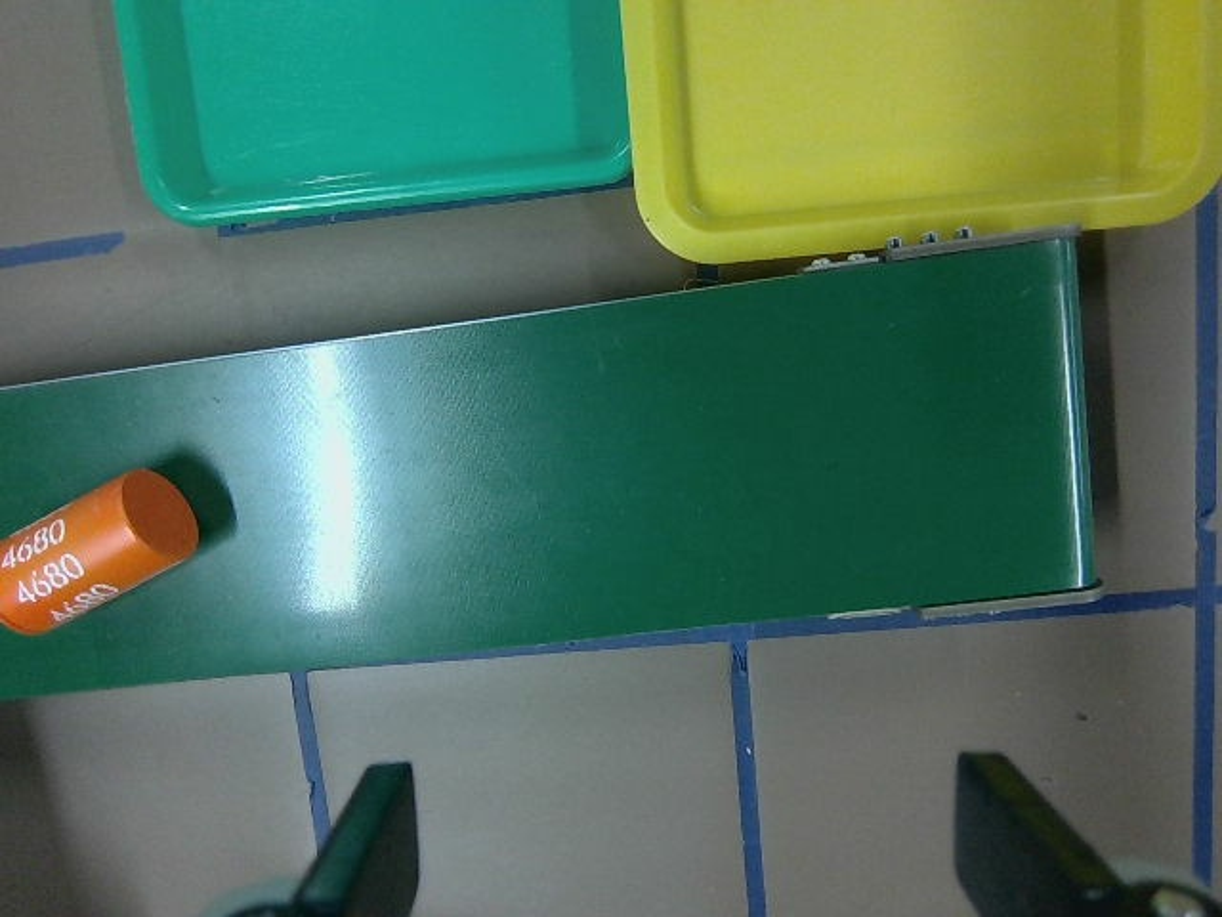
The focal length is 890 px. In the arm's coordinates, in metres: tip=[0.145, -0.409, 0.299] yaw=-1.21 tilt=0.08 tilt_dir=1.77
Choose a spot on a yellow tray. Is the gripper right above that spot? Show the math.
Yellow tray: pixel (804, 125)
Where the gripper would land: (687, 534)
Error right in the picture ≈ 0.059 m
Error up in the picture ≈ 0.190 m
Picture right, in the arm's axes = (cos(yaw), sin(yaw)) = (cos(-1.21), sin(-1.21)) = (0.353, -0.936)
Picture up, in the arm's axes = (-sin(yaw), cos(yaw)) = (0.936, 0.353)
Move = error right · picture right + error up · picture up = 0.059 · (0.353, -0.936) + 0.190 · (0.936, 0.353) = (0.199, 0.012) m
Target = tip + move = (0.145, -0.409) + (0.199, 0.012) = (0.344, -0.397) m
Distance to move = √(0.199² + 0.012²) = 0.199 m
Lined up (within 0.02 m)? 0.199 ≥ 0.02, so no
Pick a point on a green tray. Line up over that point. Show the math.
Green tray: pixel (273, 106)
Where the gripper would land: (687, 534)
Error right in the picture ≈ -0.205 m
Error up in the picture ≈ 0.211 m
Picture right, in the arm's axes = (cos(yaw), sin(yaw)) = (cos(-1.21), sin(-1.21)) = (0.353, -0.936)
Picture up, in the arm's axes = (-sin(yaw), cos(yaw)) = (0.936, 0.353)
Move = error right · picture right + error up · picture up = -0.205 · (0.353, -0.936) + 0.211 · (0.936, 0.353) = (0.125, 0.266) m
Target = tip + move = (0.145, -0.409) + (0.125, 0.266) = (0.270, -0.143) m
Distance to move = √(0.125² + 0.266²) = 0.294 m
Lined up before the move (within 0.02 m)? 0.294 ≥ 0.02, so no
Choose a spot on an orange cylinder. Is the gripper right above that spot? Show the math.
Orange cylinder: pixel (128, 530)
Where the gripper would land: (687, 534)
Error right in the picture ≈ -0.246 m
Error up in the picture ≈ 0.009 m
Picture right, in the arm's axes = (cos(yaw), sin(yaw)) = (cos(-1.21), sin(-1.21)) = (0.353, -0.936)
Picture up, in the arm's axes = (-sin(yaw), cos(yaw)) = (0.936, 0.353)
Move = error right · picture right + error up · picture up = -0.246 · (0.353, -0.936) + 0.009 · (0.936, 0.353) = (-0.078, 0.233) m
Target = tip + move = (0.145, -0.409) + (-0.078, 0.233) = (0.067, -0.176) m
Distance to move = √((-0.078)² + 0.233²) = 0.246 m
Lined up (within 0.02 m)? 0.246 ≥ 0.02, so no
